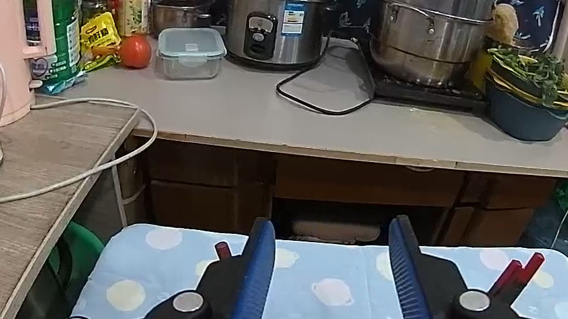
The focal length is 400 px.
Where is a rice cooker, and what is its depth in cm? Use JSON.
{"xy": [281, 13], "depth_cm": 84.6}
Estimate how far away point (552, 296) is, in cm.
44.9
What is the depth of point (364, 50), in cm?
101.5
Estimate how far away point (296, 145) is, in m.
0.65
